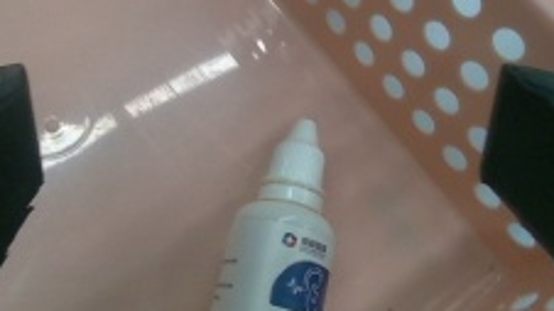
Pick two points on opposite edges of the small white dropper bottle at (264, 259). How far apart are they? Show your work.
Actual size ≈ 2.9 cm
Opposite edges: (226, 251), (329, 273)
Size in pixels = √((329 − 226)² + (273 − 251)²) = 105 px
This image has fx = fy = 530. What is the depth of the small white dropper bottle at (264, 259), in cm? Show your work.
Distance from the camera = focal length × actual size ÷ size in pixels = 530 × 2.9 ÷ 105 = 14.6 cm
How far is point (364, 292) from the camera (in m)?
0.172
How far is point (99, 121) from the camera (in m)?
0.184
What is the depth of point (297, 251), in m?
0.144
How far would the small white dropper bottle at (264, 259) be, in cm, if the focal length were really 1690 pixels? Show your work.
Distance from the camera = focal length × actual size ÷ size in pixels = 1690 × 2.9 ÷ 105 = 46.7 cm
